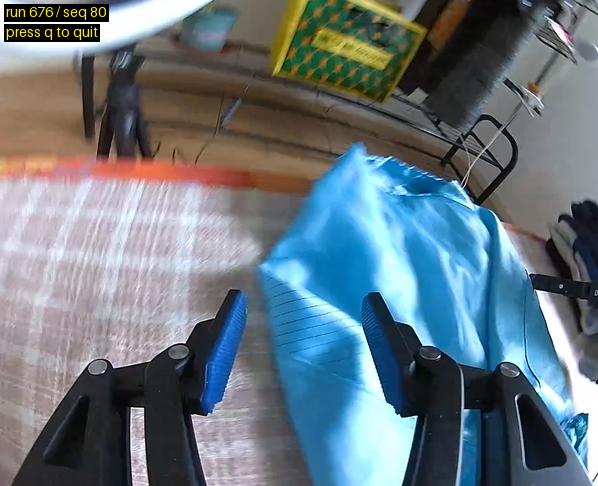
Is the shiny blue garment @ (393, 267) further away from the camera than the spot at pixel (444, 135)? No.
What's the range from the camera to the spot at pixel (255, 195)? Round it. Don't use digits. Twenty-three centimetres.
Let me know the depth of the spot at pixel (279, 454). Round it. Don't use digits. Twelve centimetres.
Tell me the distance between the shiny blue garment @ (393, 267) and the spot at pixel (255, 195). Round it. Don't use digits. Twelve centimetres.
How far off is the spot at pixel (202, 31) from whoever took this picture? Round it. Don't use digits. Fifty-one centimetres.
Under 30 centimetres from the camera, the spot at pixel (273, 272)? Yes.
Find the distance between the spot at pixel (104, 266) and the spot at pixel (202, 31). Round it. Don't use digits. Sixty-four centimetres.
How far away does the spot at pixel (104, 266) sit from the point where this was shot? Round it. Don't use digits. Fifteen centimetres.
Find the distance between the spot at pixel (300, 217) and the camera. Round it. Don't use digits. Twenty centimetres.
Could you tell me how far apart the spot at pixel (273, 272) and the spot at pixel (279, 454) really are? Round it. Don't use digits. Eleven centimetres.
